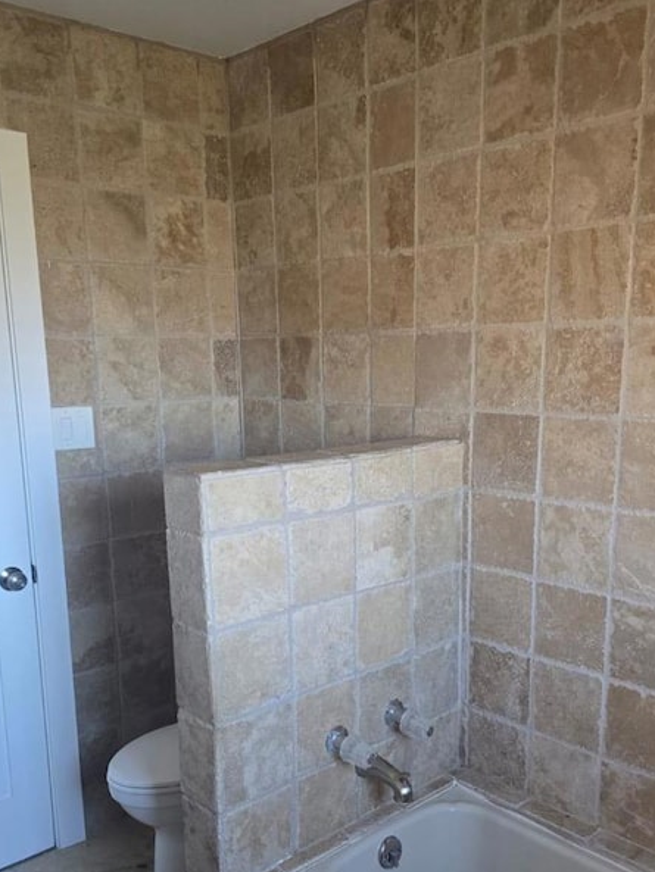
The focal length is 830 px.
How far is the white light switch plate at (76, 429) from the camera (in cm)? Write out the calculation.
Endpoints: (72, 406), (72, 451)
Real span ≈ 12.7 cm
Span in the image = 451 − 406 = 45 px
Distance = focal length × real span / span in the image = 830 × 12.7 / 45 = 234.2 cm
